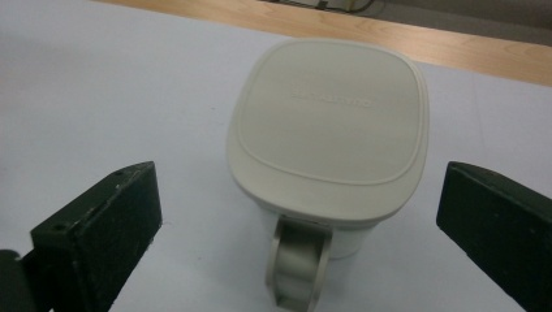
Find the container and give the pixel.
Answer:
(328, 124)

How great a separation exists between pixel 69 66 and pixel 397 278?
376 millimetres

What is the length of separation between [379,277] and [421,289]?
0.080ft

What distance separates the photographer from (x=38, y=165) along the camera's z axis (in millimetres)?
244

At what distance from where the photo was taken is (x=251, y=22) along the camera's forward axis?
0.357 metres

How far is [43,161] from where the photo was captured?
0.246m

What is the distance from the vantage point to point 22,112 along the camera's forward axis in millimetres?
280

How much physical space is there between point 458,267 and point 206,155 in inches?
7.72

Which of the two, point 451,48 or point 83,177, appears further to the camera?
point 451,48

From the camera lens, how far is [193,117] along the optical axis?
0.850ft

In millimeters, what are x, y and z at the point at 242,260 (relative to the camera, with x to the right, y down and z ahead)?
(-22, 71, 190)

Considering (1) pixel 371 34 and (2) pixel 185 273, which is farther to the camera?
(1) pixel 371 34

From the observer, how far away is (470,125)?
0.759 feet

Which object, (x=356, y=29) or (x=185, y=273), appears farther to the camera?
(x=356, y=29)

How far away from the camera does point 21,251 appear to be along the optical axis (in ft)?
0.672

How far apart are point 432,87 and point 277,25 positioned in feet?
0.647

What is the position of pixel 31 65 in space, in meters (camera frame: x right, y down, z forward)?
(-0.274, -0.101, 0.316)

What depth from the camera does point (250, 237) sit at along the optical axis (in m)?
0.198
